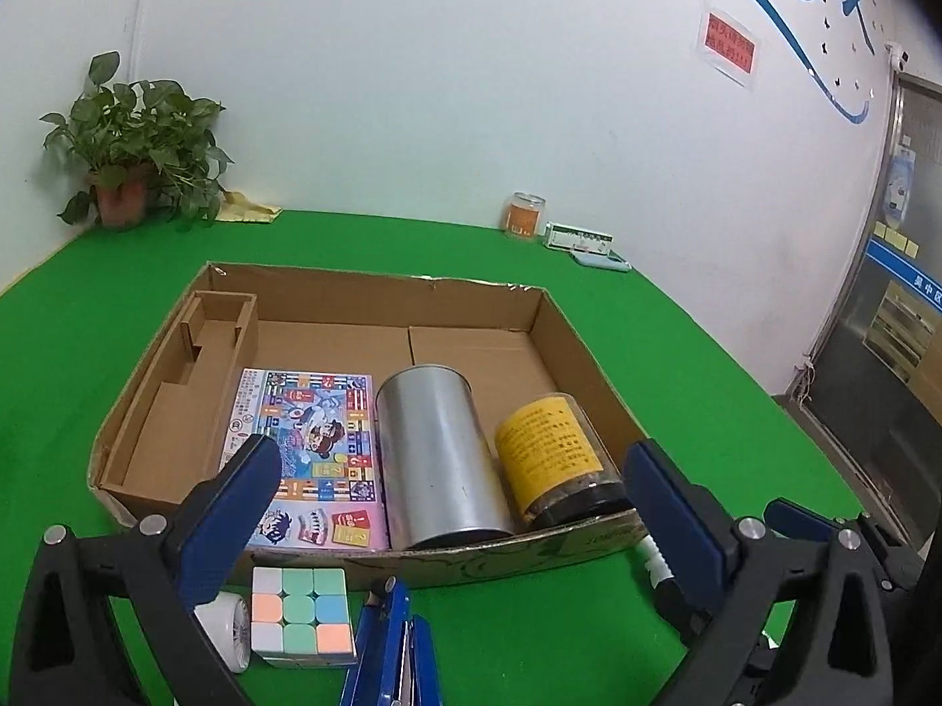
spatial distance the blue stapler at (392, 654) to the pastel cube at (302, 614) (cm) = 5
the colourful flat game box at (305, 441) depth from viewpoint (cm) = 30
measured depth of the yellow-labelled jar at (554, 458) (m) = 0.27
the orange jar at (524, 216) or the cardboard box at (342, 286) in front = cardboard box
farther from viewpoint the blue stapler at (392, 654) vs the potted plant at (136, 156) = potted plant
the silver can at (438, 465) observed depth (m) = 0.26
